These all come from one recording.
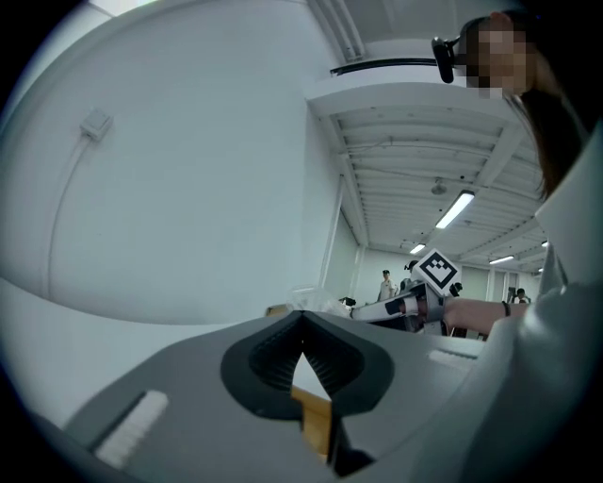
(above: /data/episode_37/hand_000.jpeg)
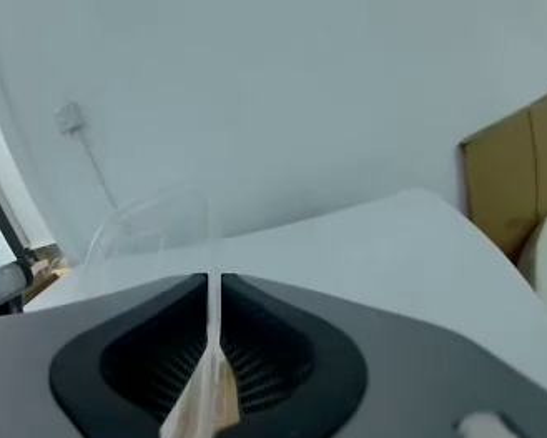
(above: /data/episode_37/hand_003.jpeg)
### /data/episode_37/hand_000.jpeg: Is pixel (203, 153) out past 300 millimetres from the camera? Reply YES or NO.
YES

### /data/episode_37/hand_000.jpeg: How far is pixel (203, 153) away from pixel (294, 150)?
~680 millimetres

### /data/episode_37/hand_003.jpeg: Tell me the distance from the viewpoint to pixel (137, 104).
~582 millimetres

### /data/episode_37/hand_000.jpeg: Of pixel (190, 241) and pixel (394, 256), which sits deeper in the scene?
Pixel (394, 256)

